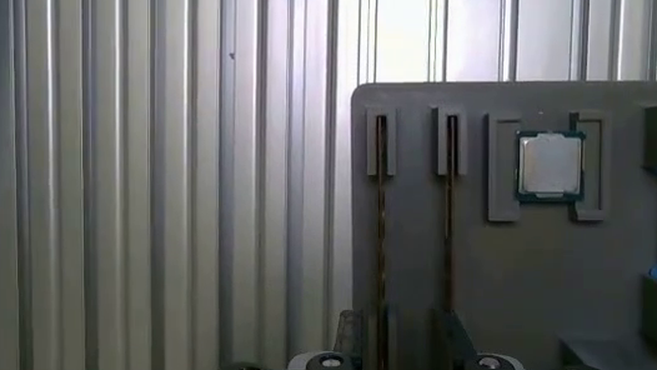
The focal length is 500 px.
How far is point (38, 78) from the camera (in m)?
0.28
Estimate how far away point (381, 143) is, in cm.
26.0
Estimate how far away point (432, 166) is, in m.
0.27
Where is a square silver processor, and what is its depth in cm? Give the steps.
Pixel: (551, 156)
Edge pixels: (550, 133), (550, 198)
Apparent span = 198 - 133 = 65 px
Physical span: about 3.4 cm
Distance from the camera = focal length * physical span / apparent span = 500 * 3.4 / 65 = 26.2 cm
